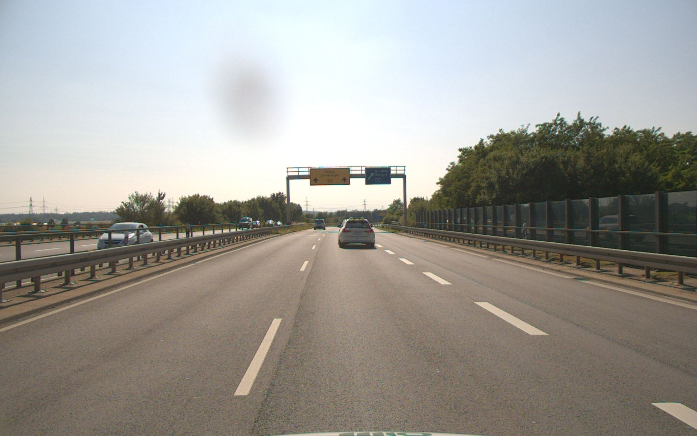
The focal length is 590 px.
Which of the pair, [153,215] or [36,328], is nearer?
[36,328]

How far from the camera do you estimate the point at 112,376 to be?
5.73 metres

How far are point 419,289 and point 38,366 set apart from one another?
330 inches

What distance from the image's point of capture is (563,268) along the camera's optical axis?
17774 mm

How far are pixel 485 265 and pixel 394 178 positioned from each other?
2251 inches

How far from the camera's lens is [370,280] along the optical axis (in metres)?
14.7

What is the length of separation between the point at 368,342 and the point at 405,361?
1.03 metres

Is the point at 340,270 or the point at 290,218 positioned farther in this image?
the point at 290,218

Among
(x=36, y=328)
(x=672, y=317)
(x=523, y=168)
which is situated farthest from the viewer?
(x=523, y=168)

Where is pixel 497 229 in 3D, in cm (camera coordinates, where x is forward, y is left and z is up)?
(3152, -769, -74)

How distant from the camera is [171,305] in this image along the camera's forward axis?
10497 millimetres

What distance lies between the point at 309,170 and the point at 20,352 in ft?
229

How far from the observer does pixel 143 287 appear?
13.2m

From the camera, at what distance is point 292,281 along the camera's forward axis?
14.4m

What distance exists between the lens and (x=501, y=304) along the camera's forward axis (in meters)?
10.7

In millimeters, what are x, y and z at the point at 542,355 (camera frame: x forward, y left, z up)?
(6687, -2151, -1529)

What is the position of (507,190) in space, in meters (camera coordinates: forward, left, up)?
(57.76, -15.12, 2.22)

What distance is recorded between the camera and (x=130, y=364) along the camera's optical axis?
241 inches

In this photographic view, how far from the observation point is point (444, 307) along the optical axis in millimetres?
10261

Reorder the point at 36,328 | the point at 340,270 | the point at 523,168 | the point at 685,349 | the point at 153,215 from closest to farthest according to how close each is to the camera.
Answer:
the point at 685,349 < the point at 36,328 < the point at 340,270 < the point at 523,168 < the point at 153,215

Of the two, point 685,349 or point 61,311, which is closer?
point 685,349

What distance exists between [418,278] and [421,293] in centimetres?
305

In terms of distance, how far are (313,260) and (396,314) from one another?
12326 millimetres
